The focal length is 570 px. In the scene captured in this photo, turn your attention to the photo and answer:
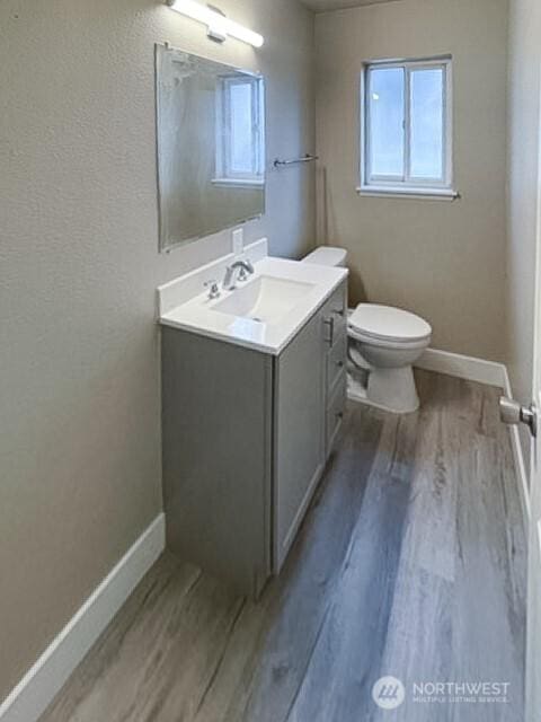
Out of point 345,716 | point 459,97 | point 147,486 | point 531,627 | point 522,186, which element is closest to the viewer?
point 531,627

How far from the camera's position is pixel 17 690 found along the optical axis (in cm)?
140

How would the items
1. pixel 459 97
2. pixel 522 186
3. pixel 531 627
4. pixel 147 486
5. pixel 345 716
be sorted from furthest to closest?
1. pixel 459 97
2. pixel 522 186
3. pixel 147 486
4. pixel 345 716
5. pixel 531 627

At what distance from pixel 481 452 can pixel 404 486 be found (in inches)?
20.0

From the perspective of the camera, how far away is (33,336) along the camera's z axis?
4.43 feet

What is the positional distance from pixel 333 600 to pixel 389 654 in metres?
0.25

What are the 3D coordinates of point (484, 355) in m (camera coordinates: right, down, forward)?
(1.29, -0.03, 3.45)

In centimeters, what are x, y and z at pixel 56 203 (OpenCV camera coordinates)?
(-52, -38, 139)

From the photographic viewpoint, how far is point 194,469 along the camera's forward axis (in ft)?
6.30

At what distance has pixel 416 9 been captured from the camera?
10.3 ft

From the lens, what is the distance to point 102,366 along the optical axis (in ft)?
5.32

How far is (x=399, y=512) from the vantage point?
2.28m

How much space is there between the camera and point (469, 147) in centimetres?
318

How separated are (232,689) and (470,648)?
2.27 ft

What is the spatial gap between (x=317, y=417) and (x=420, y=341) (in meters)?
0.99

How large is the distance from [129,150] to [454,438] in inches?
80.5

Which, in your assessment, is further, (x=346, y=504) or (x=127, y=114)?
(x=346, y=504)

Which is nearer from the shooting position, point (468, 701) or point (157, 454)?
point (468, 701)

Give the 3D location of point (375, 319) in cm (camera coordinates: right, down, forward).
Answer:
(58, -23, 316)

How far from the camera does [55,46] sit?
1.34 metres

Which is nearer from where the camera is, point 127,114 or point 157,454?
point 127,114

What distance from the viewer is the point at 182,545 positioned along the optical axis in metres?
2.02

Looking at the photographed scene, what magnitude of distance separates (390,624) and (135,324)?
120cm
